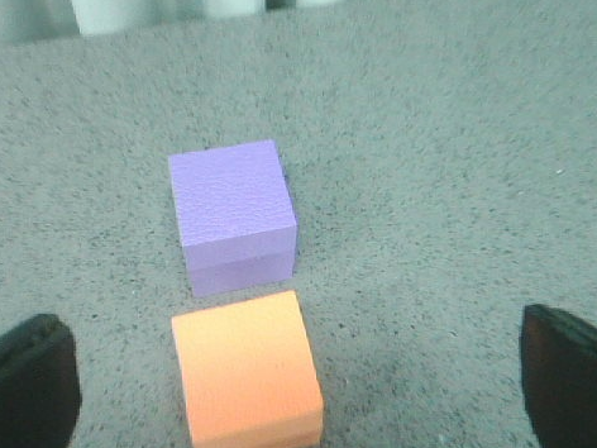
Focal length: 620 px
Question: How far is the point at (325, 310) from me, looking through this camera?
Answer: 35.9 cm

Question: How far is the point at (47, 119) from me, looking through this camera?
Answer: 42.9 cm

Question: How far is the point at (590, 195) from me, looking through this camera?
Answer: 41.0 cm

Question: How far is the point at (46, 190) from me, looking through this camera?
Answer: 39.7 cm

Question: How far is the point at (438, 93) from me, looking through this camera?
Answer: 45.6 cm

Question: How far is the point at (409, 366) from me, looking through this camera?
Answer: 34.3 cm

